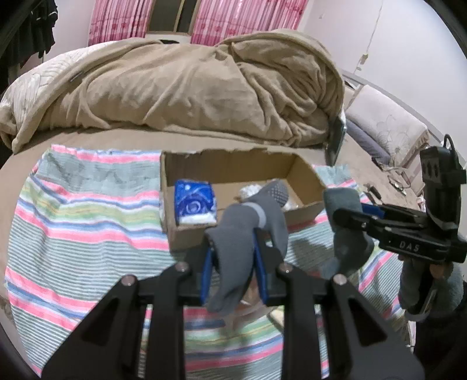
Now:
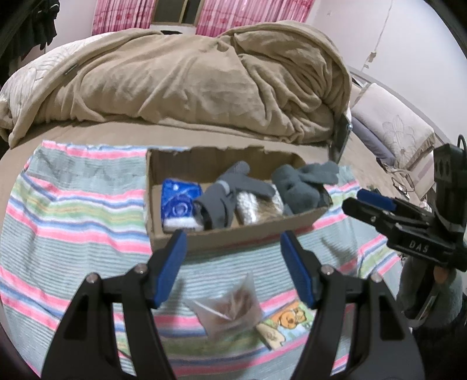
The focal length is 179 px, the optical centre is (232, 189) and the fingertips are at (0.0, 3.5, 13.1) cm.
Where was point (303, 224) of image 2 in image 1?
[307, 217]
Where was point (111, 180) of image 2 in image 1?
[122, 183]
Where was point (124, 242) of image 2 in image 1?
[140, 240]
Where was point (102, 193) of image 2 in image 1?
[114, 195]
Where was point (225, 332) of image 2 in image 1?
[242, 319]
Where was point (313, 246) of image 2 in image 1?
[317, 238]
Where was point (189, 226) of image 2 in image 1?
[203, 222]
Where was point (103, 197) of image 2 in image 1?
[115, 199]
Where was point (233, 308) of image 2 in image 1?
[250, 295]
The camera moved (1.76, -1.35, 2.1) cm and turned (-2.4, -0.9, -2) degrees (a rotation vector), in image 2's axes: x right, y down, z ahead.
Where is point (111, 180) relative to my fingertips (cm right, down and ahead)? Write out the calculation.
Same point in image 1: (122, 183)
Lens distortion: too large to triangulate
Depth by eye ≈ 25.3 cm
Right of the camera ≈ -20.3 cm
Down from the camera ≈ -1.5 cm
Offset = (right, down, depth) − fingertips = (-20.3, -1.5, 25.3) − (0.0, 3.5, 13.1) = (-20.3, -5.0, 12.2) cm
Is that point where the fingertips would close? no
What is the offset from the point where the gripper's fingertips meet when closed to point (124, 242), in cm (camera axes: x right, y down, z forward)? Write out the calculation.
Same point in image 1: (140, 240)
Lens distortion: too large to triangulate
Depth by eye ≈ 18.9 cm
Right of the camera ≈ -13.6 cm
Down from the camera ≈ 6.7 cm
Offset = (right, down, depth) − fingertips = (-13.6, 6.7, 18.9) − (0.0, 3.5, 13.1) = (-13.6, 3.2, 5.8) cm
Is that point where the fingertips would close? no
